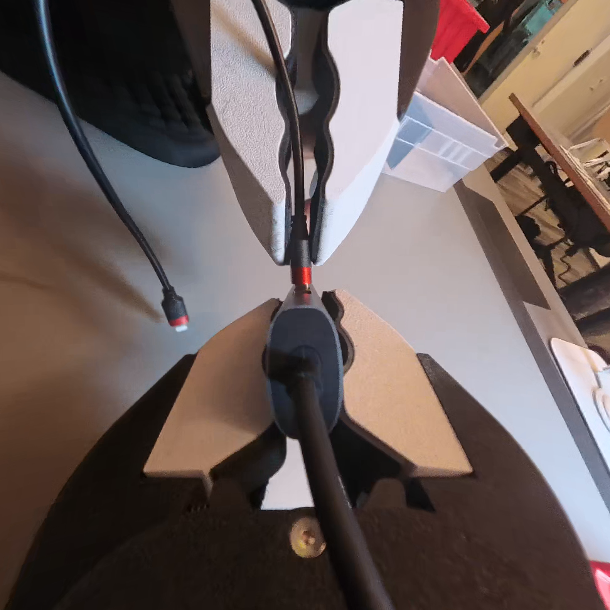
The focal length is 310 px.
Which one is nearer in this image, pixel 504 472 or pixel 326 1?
pixel 504 472

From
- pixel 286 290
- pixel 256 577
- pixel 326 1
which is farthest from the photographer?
pixel 286 290

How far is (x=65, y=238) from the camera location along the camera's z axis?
0.18 metres

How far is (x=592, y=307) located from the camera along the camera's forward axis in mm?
1957

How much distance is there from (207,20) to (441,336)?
301mm

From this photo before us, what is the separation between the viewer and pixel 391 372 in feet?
0.28

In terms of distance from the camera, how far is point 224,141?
104 mm

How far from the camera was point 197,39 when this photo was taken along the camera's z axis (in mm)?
104

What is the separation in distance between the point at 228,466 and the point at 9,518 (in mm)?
123

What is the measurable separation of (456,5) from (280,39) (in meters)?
0.84

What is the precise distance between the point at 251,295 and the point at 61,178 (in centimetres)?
13.8

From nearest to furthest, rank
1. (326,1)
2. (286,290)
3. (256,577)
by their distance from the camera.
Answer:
1. (256,577)
2. (326,1)
3. (286,290)

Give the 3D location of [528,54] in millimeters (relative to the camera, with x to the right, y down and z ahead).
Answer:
(3167, -3509, 4528)

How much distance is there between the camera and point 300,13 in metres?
0.12

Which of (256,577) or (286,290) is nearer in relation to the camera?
(256,577)

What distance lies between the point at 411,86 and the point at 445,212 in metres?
0.42

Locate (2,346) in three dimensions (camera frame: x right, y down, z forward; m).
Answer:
(-0.140, 0.020, 0.145)

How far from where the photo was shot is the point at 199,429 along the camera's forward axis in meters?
0.07

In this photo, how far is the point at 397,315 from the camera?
299 mm

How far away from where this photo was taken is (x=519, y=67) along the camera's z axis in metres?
4.63

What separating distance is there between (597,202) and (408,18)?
184.2 cm

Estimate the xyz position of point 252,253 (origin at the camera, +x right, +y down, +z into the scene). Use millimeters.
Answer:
(-41, -39, 249)
